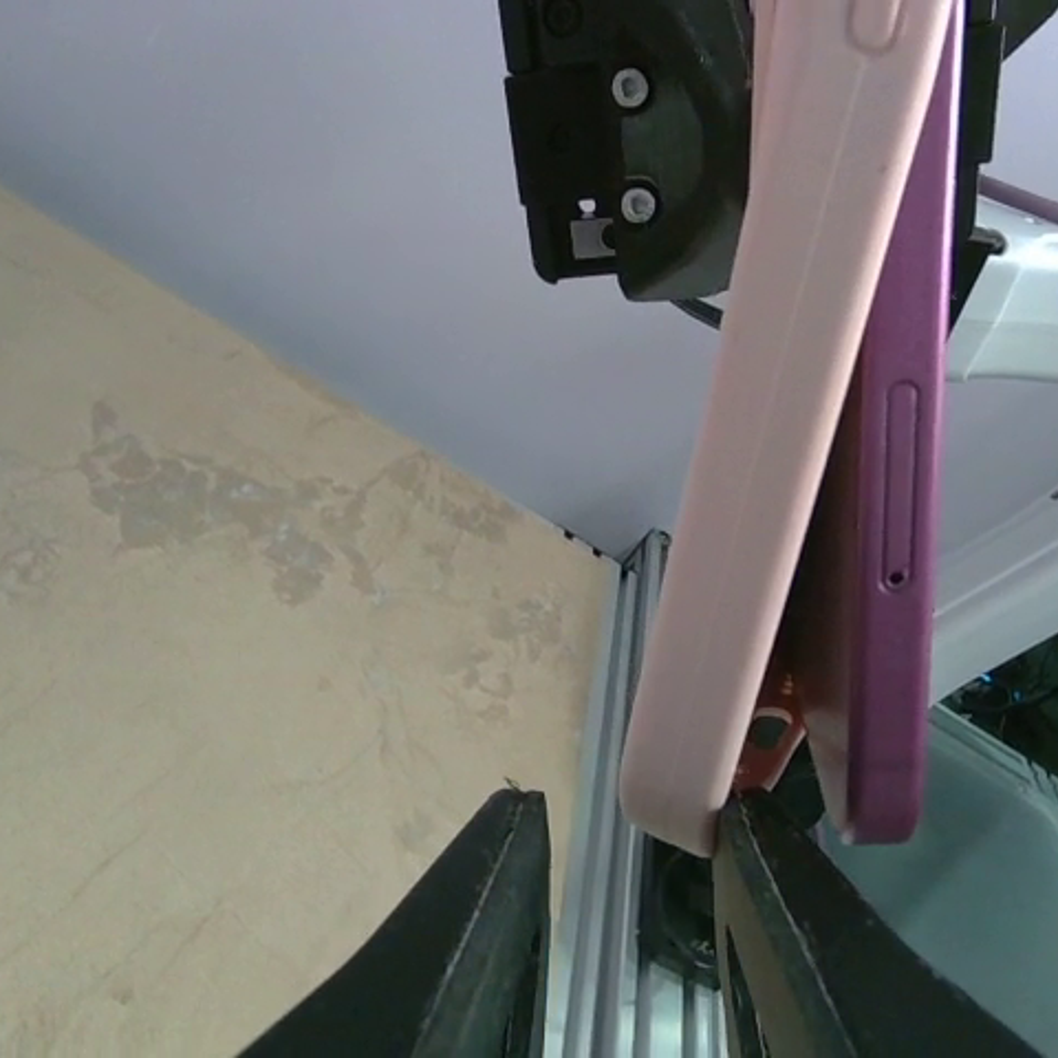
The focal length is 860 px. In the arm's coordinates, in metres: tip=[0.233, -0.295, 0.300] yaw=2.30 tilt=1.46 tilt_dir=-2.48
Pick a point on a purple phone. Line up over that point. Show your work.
Purple phone: at (858, 622)
Spot straight below the gripper: (629, 836)
Gap right in the picture ≈ 0.002 m
Gap up in the picture ≈ 0.002 m
Picture right, in the arm's axes = (cos(yaw), sin(yaw)) = (cos(2.30), sin(2.30)) = (-0.666, 0.746)
Picture up, in the arm's axes = (-sin(yaw), cos(yaw)) = (-0.746, -0.666)
Move = gap right * picture right + gap up * picture up = 0.002 * (-0.666, 0.746) + 0.002 * (-0.746, -0.666) = (-0.003, 0.000) m
Goal = tip + move = (0.233, -0.295) + (-0.003, 0.000) = (0.230, -0.295) m
Length of the move = sqrt((-0.003)^2 + 0.000^2) = 0.003 m
Already lined up (within 0.02 m)? 0.003 < 0.02, so yes
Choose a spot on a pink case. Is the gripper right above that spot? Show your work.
Pink case: at (843, 67)
Spot straight below the gripper: (629, 836)
Gap right in the picture ≈ -0.027 m, after correcting for the viewing angle (in raw pixels, the point is right of the landing spot)
Gap up in the picture ≈ 0.012 m
Picture right, in the arm's axes = (cos(yaw), sin(yaw)) = (cos(2.30), sin(2.30)) = (-0.666, 0.746)
Picture up, in the arm's axes = (-sin(yaw), cos(yaw)) = (-0.746, -0.666)
Move = gap right * picture right + gap up * picture up = -0.027 * (-0.666, 0.746) + 0.012 * (-0.746, -0.666) = (0.009, -0.028) m
Goal = tip + move = (0.233, -0.295) + (0.009, -0.028) = (0.242, -0.323) m
Length of the move = sqrt(0.009^2 + (-0.028)^2) = 0.029 m
Lined up (within 0.02 m)? 0.029 >= 0.02, so no
